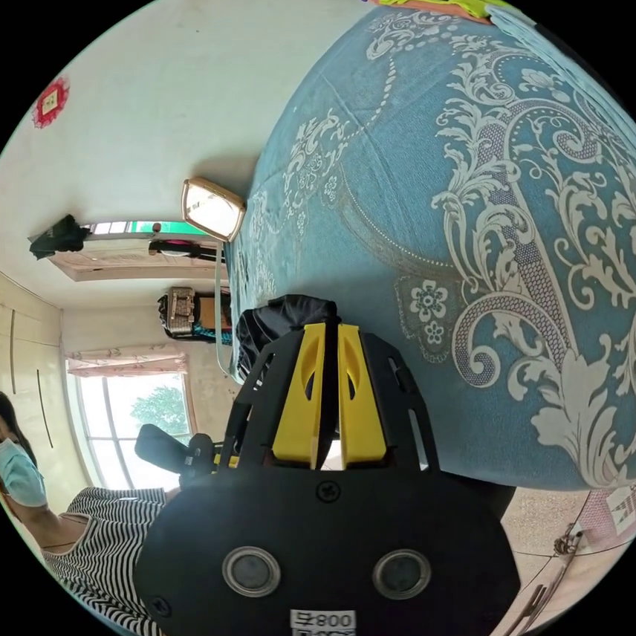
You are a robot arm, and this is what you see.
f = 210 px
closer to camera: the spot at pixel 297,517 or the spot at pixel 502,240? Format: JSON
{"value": "spot at pixel 297,517"}
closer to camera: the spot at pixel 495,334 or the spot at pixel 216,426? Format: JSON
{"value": "spot at pixel 495,334"}
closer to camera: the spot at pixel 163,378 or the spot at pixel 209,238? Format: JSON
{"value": "spot at pixel 209,238"}
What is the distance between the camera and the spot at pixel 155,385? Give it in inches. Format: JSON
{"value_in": 88.8}
